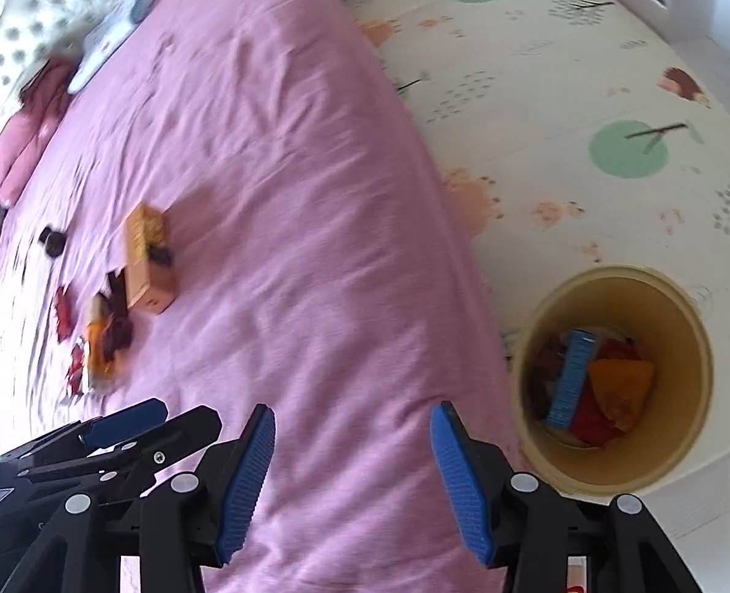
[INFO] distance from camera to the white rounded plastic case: no white rounded plastic case visible
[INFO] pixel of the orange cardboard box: (147, 261)
